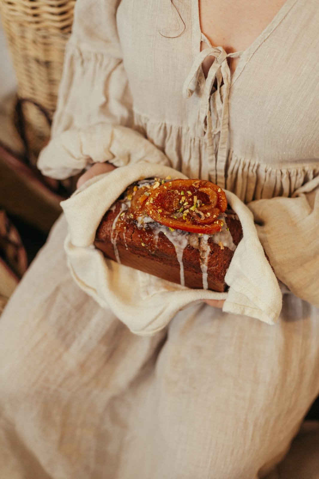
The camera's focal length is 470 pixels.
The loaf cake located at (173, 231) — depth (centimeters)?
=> 64.4 centimeters
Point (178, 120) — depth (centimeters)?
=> 75.1 centimeters
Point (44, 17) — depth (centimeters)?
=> 87.2 centimeters
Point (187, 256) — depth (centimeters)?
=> 64.4 centimeters
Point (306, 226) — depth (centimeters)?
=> 68.3 centimeters
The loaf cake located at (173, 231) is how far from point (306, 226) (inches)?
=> 7.8 inches
